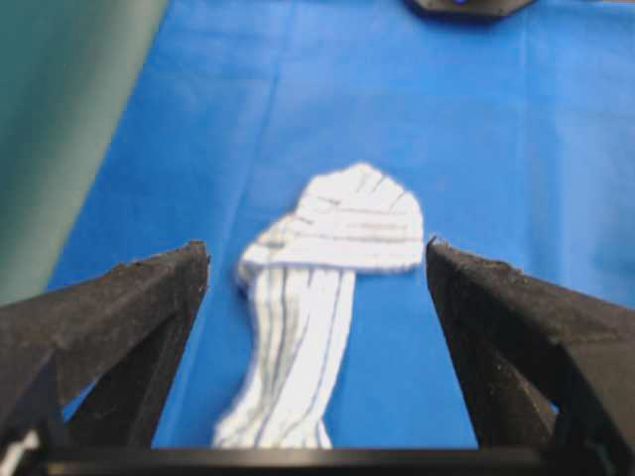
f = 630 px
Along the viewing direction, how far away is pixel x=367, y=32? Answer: Approx. 0.767 metres.
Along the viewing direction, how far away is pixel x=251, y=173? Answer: Approx. 0.662 metres.
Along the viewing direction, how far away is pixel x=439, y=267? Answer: Approx. 0.150 metres.
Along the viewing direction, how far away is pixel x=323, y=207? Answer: Approx. 0.619 metres.
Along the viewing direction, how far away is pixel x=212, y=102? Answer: Approx. 0.722 metres.
